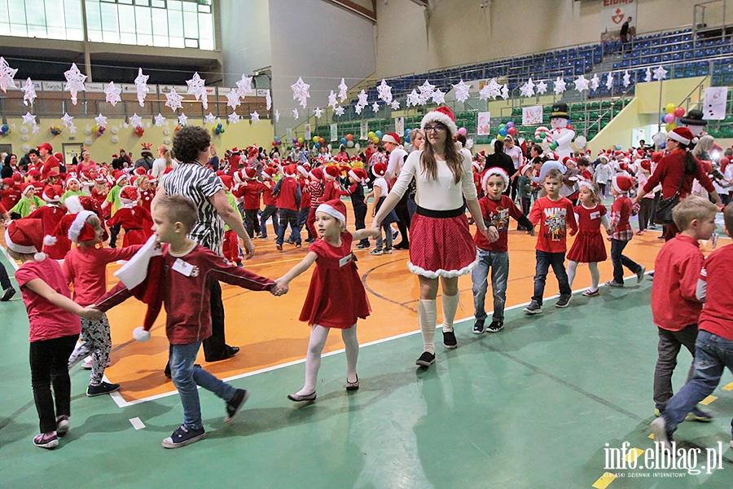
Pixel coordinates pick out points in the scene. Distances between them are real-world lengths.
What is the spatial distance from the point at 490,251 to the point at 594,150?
1628cm

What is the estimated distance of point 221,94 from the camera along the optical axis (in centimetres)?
2875

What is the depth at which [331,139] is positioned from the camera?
28.0 m

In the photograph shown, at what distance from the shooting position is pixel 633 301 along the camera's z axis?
5.92 meters

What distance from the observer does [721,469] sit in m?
2.86

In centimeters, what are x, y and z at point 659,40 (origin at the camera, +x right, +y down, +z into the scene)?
(1159, -808, 2170)

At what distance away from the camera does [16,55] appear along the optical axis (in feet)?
94.2

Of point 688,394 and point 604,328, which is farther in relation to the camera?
point 604,328

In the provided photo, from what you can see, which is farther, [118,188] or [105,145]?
[105,145]

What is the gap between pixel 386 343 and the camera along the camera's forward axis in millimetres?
4871

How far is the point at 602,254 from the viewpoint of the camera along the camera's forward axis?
603 centimetres

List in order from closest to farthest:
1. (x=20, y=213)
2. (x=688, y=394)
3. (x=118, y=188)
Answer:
1. (x=688, y=394)
2. (x=20, y=213)
3. (x=118, y=188)

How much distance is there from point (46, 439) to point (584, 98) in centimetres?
2089

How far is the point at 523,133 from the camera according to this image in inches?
819

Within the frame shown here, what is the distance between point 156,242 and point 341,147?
21.1 metres

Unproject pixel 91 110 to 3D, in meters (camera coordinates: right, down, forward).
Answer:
(-12.85, -6.26, 25.62)

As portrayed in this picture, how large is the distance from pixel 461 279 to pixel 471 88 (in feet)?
60.7

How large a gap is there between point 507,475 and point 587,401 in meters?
1.08

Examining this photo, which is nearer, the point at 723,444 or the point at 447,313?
the point at 723,444

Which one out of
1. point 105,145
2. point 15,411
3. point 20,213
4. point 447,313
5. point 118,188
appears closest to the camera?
point 15,411

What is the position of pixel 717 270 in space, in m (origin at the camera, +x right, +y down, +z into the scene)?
(1.76, 0.13, 2.75)

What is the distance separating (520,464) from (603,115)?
1942 centimetres

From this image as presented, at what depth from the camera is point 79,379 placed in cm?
436
